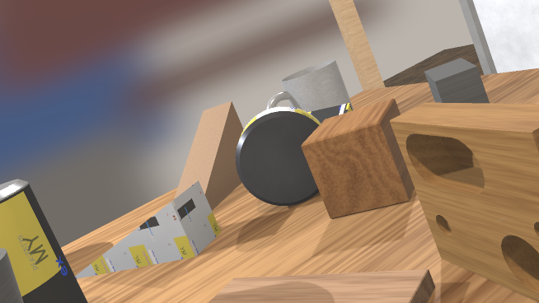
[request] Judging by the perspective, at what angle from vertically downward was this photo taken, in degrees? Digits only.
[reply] 78
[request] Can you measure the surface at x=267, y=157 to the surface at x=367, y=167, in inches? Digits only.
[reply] 4.2
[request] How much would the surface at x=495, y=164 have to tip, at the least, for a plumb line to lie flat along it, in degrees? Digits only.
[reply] 0
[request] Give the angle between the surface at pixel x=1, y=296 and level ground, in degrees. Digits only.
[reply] 82
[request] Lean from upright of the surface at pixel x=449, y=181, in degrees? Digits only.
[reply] 90
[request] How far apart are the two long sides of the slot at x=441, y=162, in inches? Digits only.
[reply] 1.1
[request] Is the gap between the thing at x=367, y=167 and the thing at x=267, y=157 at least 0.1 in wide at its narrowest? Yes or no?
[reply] yes
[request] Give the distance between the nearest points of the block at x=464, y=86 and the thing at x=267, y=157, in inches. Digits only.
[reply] 4.6
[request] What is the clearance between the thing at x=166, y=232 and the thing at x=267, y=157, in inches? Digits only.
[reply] 1.4
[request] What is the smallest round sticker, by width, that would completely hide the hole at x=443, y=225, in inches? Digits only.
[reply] 0.5
